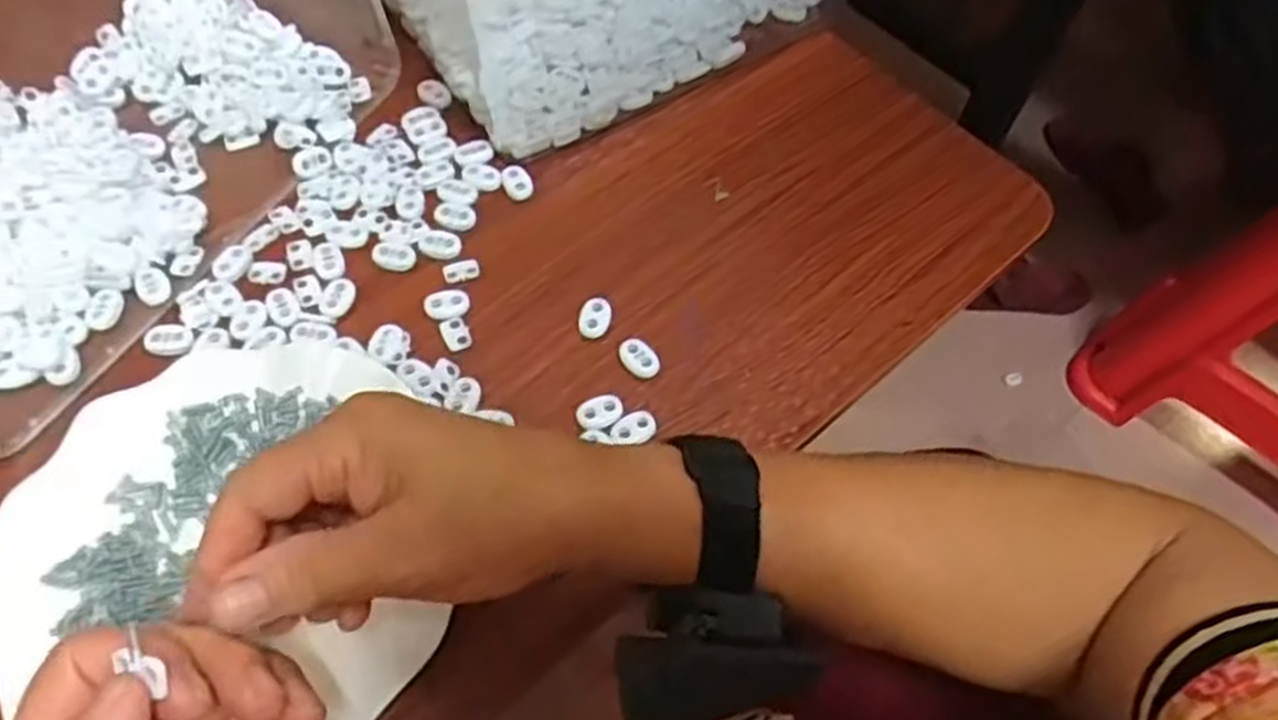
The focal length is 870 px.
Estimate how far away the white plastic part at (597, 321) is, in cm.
43.9
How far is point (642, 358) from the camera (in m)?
0.43
